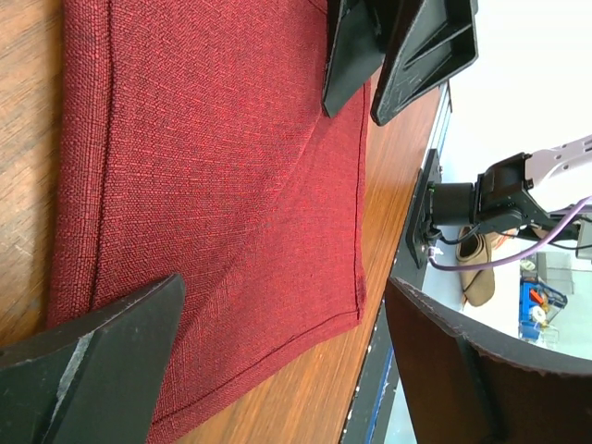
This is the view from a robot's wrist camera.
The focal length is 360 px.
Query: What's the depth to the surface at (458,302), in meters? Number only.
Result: 0.885
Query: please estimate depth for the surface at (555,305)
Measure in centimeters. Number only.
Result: 272.6
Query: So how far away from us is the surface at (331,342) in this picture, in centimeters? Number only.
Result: 29.0
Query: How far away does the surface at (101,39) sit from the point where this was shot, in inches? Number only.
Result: 4.7
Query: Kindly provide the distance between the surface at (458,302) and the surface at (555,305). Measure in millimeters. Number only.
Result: 2447
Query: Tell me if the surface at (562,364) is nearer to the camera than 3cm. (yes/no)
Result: no
